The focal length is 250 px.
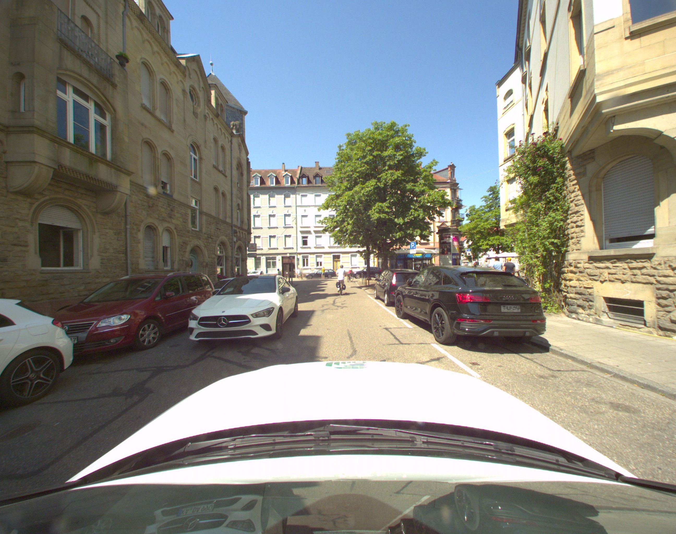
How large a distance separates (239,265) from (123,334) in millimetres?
19820

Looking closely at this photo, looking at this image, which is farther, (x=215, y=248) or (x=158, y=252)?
(x=215, y=248)

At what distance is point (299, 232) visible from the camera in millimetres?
43522

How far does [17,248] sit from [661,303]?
15227 mm

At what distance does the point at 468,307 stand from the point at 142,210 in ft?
44.1

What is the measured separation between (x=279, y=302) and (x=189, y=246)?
39.6 feet

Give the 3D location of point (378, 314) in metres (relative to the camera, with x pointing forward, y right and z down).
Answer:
(8.57, 1.20, 1.64)

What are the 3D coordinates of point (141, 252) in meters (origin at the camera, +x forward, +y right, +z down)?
(11.23, -8.93, -0.59)

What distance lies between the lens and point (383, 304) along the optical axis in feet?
36.5

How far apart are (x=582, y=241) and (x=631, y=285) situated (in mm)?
1516

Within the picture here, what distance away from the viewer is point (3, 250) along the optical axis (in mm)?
6541

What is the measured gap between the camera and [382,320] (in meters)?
7.48

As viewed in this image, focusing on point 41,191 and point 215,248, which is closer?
point 41,191

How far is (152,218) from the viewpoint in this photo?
1198 centimetres

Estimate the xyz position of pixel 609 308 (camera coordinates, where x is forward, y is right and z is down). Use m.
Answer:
(6.12, 6.45, 1.04)

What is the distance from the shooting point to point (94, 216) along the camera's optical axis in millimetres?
9042

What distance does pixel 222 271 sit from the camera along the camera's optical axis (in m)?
20.3

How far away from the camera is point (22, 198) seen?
22.9 feet

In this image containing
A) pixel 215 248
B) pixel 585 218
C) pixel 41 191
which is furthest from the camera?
pixel 215 248

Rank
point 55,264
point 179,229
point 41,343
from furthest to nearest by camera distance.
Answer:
point 179,229 → point 55,264 → point 41,343

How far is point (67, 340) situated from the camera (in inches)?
146

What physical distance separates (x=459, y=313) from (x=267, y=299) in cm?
387

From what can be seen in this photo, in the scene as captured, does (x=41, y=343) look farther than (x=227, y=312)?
No
